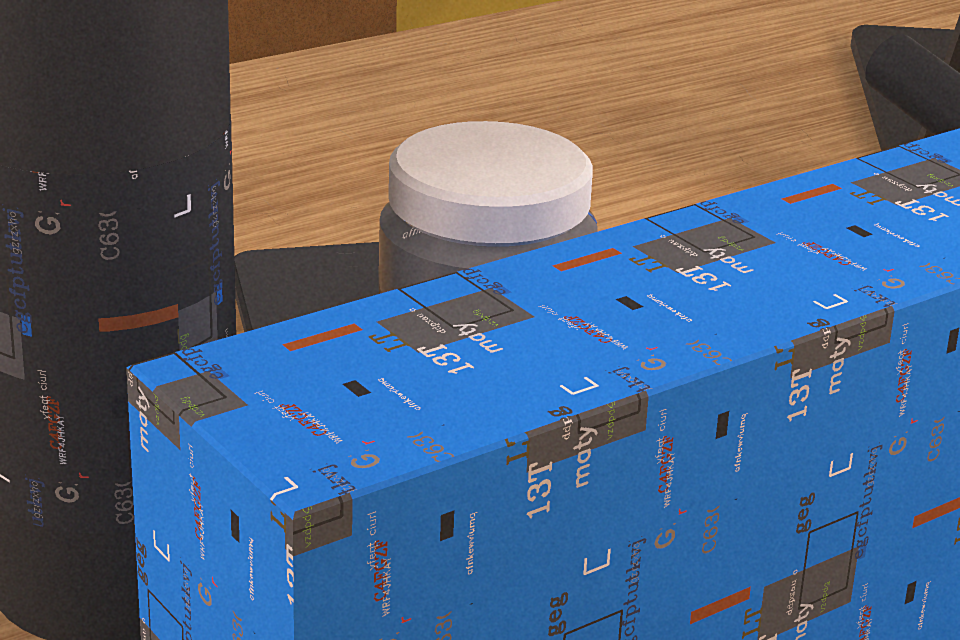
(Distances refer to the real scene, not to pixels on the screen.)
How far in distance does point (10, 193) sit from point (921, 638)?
0.833ft

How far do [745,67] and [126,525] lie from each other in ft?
1.813

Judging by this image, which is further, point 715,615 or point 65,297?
point 65,297

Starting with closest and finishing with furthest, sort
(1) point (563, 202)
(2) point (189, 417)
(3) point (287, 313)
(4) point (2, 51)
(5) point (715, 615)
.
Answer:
(2) point (189, 417) < (5) point (715, 615) < (4) point (2, 51) < (1) point (563, 202) < (3) point (287, 313)

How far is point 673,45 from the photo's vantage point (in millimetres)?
1049

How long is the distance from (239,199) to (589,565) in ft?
1.750

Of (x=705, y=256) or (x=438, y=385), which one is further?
(x=705, y=256)

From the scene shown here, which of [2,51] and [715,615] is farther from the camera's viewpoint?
[2,51]

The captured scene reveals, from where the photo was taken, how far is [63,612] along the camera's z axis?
0.574m

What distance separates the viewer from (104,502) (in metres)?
0.555

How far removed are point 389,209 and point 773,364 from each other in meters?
0.233

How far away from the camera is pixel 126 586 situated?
570 millimetres

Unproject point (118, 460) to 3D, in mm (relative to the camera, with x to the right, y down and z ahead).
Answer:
(-100, 39, 550)

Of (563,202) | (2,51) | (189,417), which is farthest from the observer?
(563,202)

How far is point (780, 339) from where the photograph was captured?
357 millimetres

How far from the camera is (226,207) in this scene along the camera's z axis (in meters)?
0.547

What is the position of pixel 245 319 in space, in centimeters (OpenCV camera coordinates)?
(-8.8, 0.0, 74.7)

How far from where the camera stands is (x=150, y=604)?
360 mm

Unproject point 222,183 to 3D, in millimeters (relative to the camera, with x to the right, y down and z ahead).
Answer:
(-70, -37, 540)

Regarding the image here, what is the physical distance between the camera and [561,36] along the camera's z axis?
1.055 m

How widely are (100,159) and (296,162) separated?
1.277 ft

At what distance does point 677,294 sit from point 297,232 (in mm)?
475

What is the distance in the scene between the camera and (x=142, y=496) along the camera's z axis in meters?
0.350
